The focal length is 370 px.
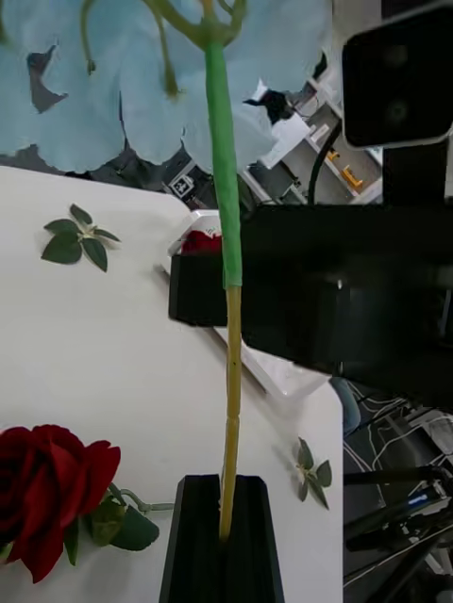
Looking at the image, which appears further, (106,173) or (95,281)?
(106,173)

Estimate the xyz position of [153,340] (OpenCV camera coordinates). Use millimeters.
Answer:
(-98, 54, 509)

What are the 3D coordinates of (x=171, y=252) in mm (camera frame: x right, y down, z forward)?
(-91, -85, 633)

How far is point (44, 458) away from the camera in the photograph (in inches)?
9.02

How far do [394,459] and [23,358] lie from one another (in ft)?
13.207

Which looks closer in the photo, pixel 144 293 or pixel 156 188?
pixel 144 293

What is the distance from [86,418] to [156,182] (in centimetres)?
203.6

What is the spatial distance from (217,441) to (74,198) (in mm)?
430

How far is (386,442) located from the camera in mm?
3797

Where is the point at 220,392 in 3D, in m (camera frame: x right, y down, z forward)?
(-0.006, 0.136, 0.554)

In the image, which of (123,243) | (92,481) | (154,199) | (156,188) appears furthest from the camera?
(156,188)

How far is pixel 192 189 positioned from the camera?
196.2 centimetres

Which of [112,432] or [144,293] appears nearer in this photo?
[112,432]

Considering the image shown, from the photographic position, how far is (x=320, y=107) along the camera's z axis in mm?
5394

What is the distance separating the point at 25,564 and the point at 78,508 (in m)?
0.041

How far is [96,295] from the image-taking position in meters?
0.476

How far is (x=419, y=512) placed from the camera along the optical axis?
3.425ft

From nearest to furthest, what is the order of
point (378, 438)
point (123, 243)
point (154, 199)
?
point (123, 243) < point (154, 199) < point (378, 438)

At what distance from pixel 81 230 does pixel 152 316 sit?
6.34 inches

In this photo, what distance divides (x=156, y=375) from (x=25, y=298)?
0.575ft

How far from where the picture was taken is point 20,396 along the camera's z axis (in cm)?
31.0

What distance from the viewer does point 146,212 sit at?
78.4 centimetres

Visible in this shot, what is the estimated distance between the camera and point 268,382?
24.81 inches
